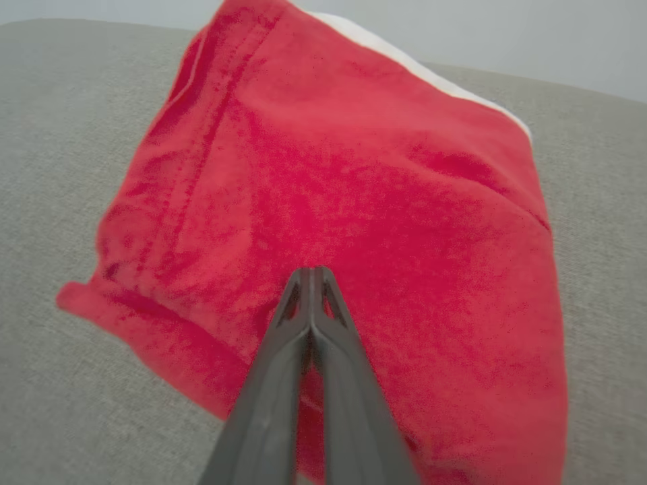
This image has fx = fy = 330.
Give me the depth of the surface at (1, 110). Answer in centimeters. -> About 25.0 centimeters.
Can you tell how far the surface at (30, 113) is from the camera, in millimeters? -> About 241 millimeters from the camera.
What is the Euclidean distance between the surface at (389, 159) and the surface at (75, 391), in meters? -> About 0.157 meters apart.
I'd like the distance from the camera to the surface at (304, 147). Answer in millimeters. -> Depth: 139 millimeters.
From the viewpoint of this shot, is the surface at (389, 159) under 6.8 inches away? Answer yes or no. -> yes
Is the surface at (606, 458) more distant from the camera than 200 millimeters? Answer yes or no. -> no
